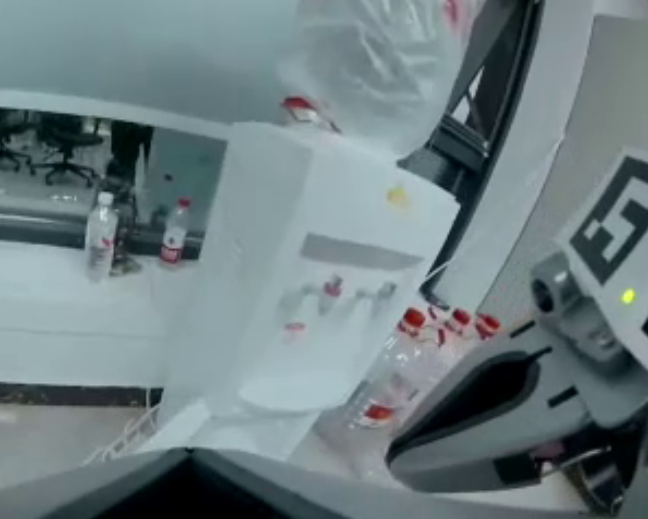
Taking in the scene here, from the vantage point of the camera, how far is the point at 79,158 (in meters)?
0.784

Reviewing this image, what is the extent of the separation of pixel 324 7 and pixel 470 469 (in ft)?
1.655

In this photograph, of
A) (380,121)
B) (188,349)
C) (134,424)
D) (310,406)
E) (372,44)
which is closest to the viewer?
(372,44)

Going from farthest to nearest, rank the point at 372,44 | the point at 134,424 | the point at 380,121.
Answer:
the point at 134,424, the point at 380,121, the point at 372,44

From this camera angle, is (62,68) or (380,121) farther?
(62,68)

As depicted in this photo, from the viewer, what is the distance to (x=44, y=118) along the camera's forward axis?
2.208 feet

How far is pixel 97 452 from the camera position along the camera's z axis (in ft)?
1.981

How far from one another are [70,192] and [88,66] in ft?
1.295

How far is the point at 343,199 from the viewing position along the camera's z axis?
41.1 centimetres

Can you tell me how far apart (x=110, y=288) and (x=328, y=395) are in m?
0.551

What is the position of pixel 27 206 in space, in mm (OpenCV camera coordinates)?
(-875, -194, 725)

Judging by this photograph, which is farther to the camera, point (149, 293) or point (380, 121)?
point (149, 293)

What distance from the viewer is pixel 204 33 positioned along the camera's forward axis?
31.13 inches

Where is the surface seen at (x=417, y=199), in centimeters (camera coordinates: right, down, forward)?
(13.1, -8.2, 48.1)

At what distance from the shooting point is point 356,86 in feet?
1.435

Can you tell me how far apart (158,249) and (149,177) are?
24.6 centimetres

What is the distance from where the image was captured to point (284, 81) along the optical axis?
45.1 cm

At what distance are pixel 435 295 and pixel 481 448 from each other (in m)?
1.646

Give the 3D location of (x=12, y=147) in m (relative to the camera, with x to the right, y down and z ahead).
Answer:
(-0.860, -0.369, 0.648)

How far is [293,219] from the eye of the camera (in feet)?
1.287

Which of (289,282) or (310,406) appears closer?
(289,282)

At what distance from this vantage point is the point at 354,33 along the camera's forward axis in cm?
40.6

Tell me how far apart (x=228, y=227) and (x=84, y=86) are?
2.052 ft
